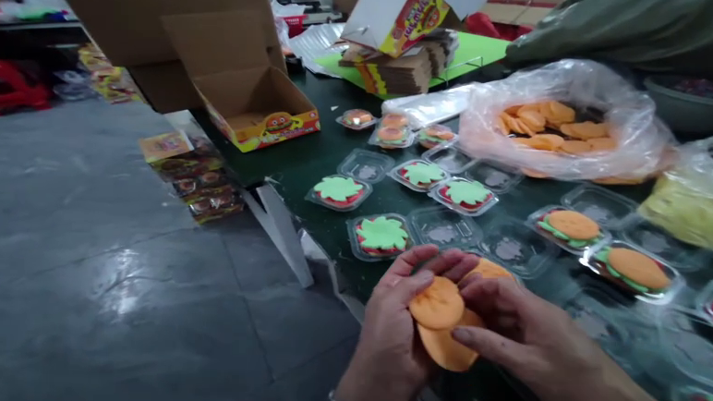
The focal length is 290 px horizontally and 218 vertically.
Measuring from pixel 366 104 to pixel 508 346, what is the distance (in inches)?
43.45

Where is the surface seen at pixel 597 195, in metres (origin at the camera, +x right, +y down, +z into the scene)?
(0.399, -0.013, 0.484)

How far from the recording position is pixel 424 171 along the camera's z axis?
512 mm

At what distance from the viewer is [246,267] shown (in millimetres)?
1258

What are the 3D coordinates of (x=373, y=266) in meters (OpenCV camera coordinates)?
(0.021, 0.108, 0.402)

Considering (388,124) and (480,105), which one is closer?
(480,105)

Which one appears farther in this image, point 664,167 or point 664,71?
point 664,71

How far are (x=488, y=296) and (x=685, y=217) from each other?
0.421 m

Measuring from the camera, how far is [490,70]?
0.929m

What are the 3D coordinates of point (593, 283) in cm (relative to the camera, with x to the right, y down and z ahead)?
(28.1, 12.7, 37.3)

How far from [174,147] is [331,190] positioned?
950 millimetres

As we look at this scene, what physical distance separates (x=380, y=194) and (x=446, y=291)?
0.845 feet

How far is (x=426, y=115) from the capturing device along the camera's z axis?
702mm

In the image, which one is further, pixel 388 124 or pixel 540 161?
pixel 388 124

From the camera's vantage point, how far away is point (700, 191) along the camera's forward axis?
1.367 ft

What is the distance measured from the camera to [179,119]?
59.67 inches

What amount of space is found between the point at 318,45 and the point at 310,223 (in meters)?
1.252

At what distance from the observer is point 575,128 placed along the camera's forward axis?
65.2 centimetres

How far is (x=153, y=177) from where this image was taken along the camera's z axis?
1626mm

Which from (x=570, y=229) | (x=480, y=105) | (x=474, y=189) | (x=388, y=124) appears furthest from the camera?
(x=388, y=124)

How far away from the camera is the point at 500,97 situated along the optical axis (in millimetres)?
546

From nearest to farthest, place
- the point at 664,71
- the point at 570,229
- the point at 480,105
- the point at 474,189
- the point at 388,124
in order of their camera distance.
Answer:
the point at 570,229 < the point at 474,189 < the point at 480,105 < the point at 388,124 < the point at 664,71

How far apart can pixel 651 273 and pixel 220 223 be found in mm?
1459
